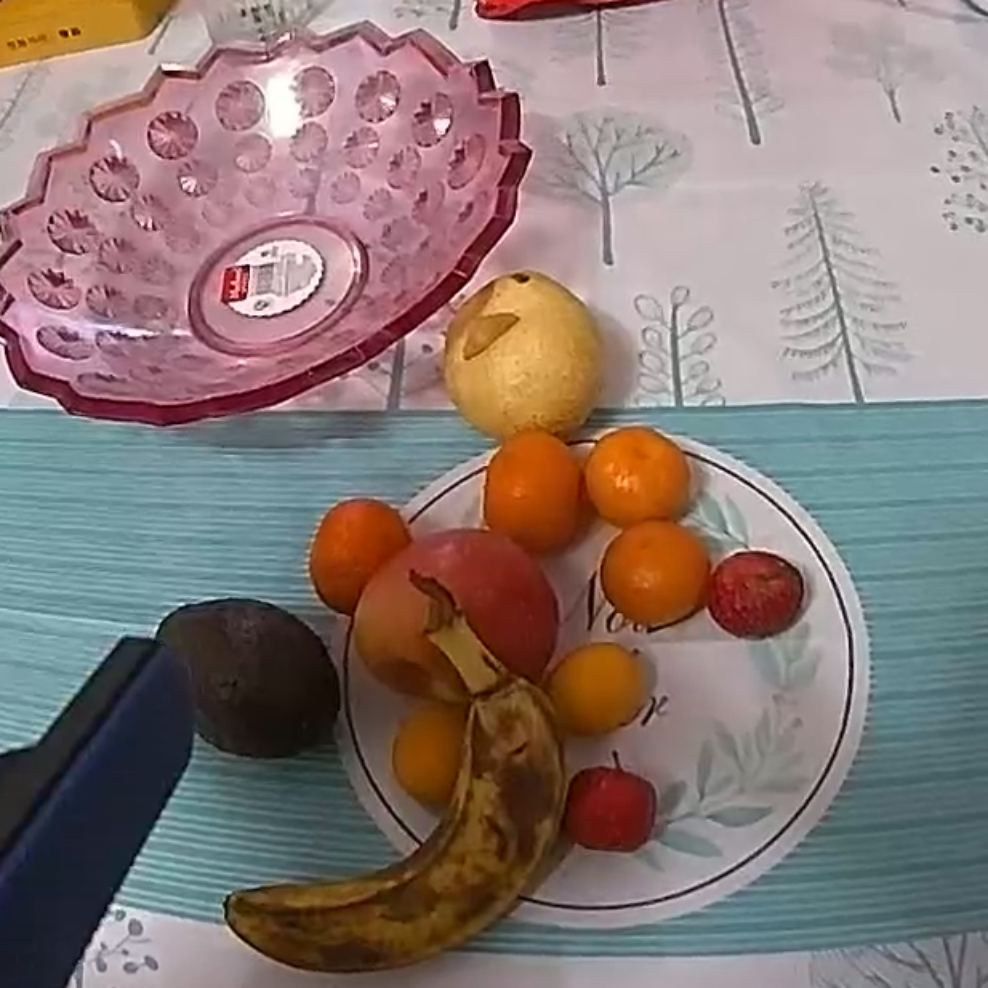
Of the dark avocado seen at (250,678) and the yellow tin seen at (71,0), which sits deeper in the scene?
The yellow tin, by depth.

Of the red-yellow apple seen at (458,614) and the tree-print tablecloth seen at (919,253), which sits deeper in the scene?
The tree-print tablecloth, by depth.

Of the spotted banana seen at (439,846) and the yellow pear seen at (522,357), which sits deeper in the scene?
The yellow pear, by depth.

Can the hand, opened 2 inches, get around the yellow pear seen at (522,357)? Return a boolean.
False

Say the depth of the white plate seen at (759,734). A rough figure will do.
Estimated at 34 centimeters.

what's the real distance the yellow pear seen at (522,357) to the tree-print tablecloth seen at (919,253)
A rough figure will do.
approx 23 centimeters

